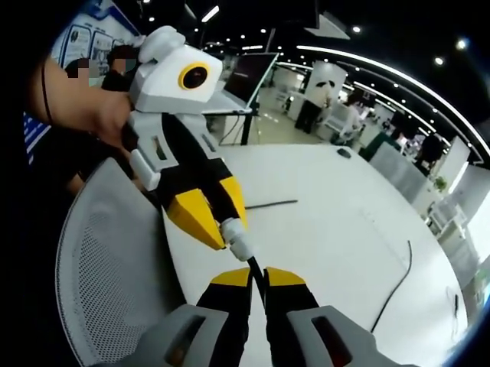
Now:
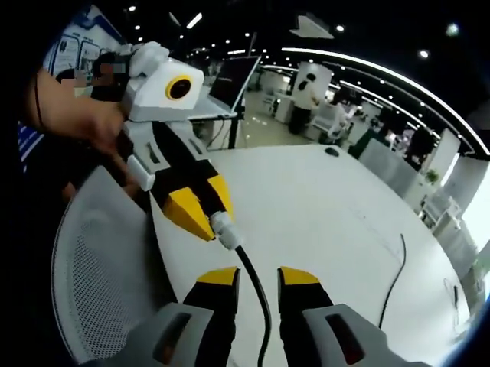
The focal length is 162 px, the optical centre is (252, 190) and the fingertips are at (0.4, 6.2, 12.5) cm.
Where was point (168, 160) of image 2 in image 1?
[177, 156]
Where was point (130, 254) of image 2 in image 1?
[139, 251]
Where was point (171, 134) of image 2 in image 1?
[181, 128]
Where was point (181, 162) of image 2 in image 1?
[190, 160]
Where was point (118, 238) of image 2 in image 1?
[127, 234]
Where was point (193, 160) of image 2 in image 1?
[205, 158]
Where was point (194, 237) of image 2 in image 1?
[202, 244]
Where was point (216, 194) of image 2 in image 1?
[228, 198]
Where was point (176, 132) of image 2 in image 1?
[187, 126]
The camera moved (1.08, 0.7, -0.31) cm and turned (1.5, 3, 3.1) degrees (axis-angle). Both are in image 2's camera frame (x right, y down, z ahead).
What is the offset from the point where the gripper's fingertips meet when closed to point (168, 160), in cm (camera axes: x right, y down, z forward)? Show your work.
Match in image 1: (177, 156)
Lens distortion: too large to triangulate
Depth ≈ 14.1 cm
Right of the camera ≈ -8.1 cm
Down from the camera ≈ -3.0 cm
Offset = (right, down, depth) - fingertips = (-8.1, -3.0, 14.1) - (0.4, 6.2, 12.5) = (-8.5, -9.2, 1.6) cm
Between the fingers? no
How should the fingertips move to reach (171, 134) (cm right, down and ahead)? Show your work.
Match in image 1: (181, 128)
Lens distortion: too large to triangulate
Depth ≈ 14.4 cm
Right of the camera ≈ -8.3 cm
Down from the camera ≈ -5.8 cm
Offset = (right, down, depth) - fingertips = (-8.3, -5.8, 14.4) - (0.4, 6.2, 12.5) = (-8.7, -12.0, 1.9) cm
Between the fingers? no
